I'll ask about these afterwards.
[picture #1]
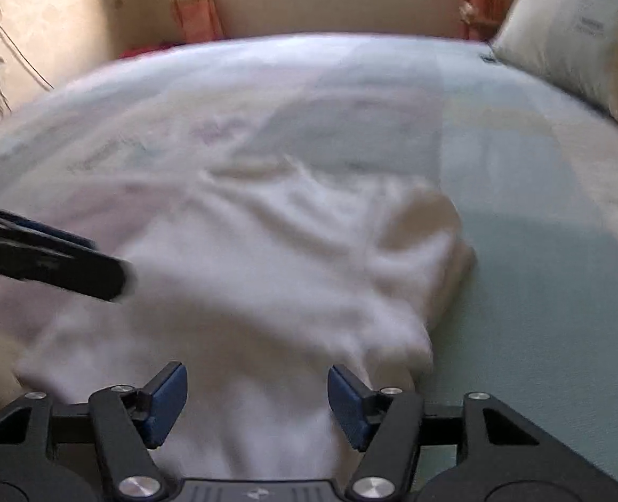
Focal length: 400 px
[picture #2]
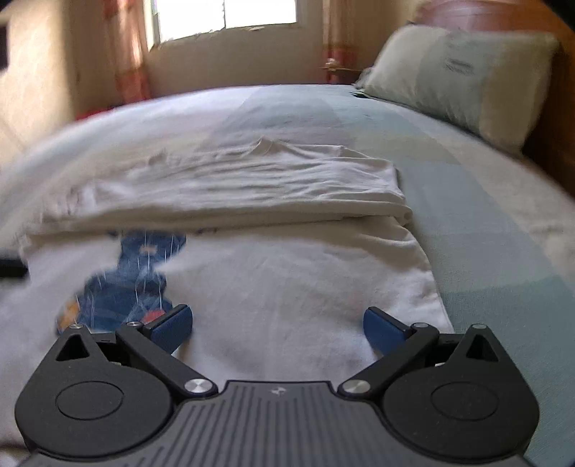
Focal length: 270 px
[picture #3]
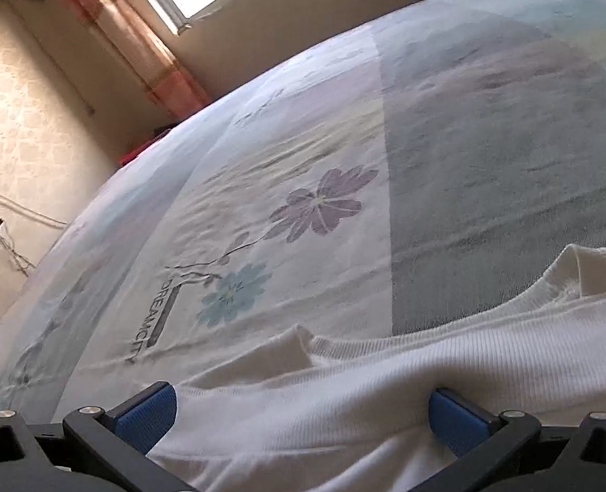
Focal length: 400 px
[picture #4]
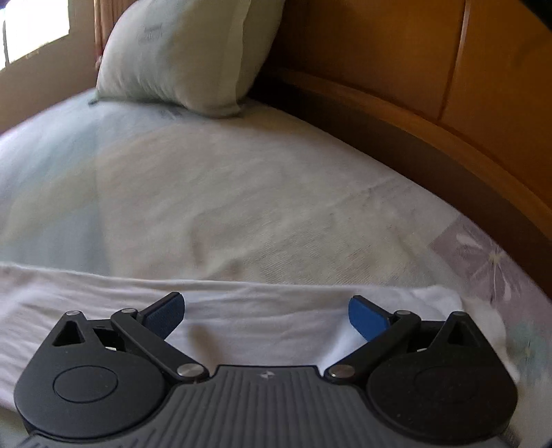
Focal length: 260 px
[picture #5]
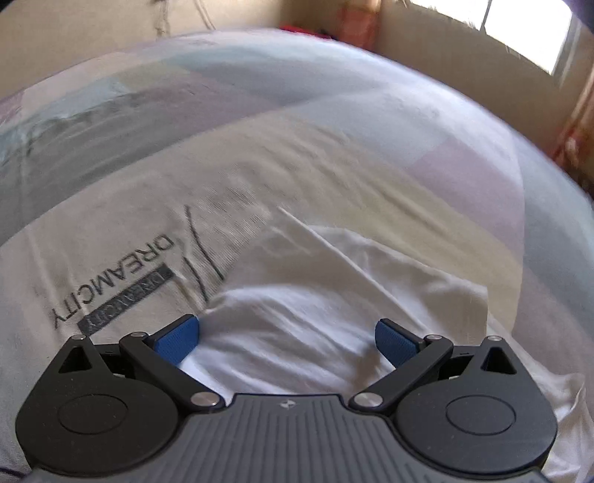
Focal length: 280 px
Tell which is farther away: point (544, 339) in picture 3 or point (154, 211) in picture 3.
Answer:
point (154, 211) in picture 3
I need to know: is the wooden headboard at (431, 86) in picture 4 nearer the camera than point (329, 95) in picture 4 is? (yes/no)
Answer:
yes
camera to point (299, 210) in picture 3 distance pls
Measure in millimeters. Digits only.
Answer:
360
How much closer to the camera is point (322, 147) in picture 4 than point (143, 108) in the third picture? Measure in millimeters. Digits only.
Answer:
2213
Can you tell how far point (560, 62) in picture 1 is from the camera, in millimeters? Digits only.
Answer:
679
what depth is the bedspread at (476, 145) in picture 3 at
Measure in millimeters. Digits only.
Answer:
288
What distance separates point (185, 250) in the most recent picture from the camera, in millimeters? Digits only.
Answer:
181
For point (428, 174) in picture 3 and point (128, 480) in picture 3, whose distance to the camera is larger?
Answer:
point (428, 174) in picture 3
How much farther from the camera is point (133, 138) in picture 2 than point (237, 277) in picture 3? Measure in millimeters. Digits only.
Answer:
179
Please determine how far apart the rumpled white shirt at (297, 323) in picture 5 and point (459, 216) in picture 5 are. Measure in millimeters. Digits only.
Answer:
216
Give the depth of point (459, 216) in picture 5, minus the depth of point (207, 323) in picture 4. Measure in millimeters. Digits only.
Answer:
94
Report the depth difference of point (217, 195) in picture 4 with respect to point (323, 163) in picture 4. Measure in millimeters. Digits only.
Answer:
-42
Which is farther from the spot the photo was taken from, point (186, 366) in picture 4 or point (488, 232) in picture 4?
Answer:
point (488, 232) in picture 4
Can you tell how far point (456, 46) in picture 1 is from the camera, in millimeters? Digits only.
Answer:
1204
